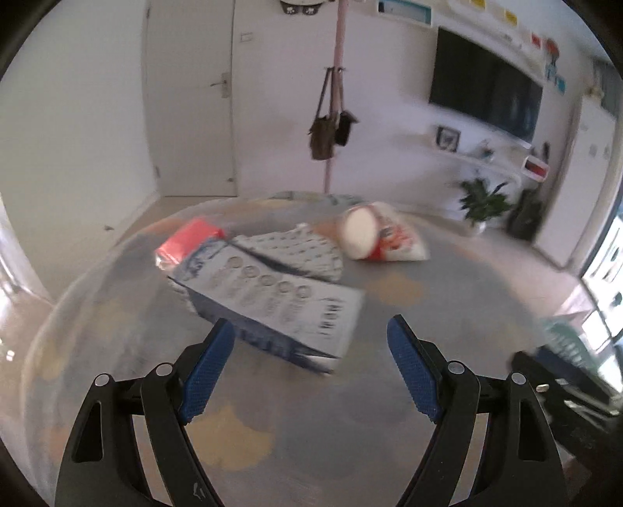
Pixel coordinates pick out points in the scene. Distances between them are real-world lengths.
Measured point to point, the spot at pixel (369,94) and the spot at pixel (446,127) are 600 millimeters apart.
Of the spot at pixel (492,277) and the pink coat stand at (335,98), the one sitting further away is the pink coat stand at (335,98).
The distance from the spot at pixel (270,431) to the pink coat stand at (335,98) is 1437 millimeters.
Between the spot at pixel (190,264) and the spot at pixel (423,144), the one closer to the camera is the spot at pixel (190,264).
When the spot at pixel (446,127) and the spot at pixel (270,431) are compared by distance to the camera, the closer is the spot at pixel (270,431).
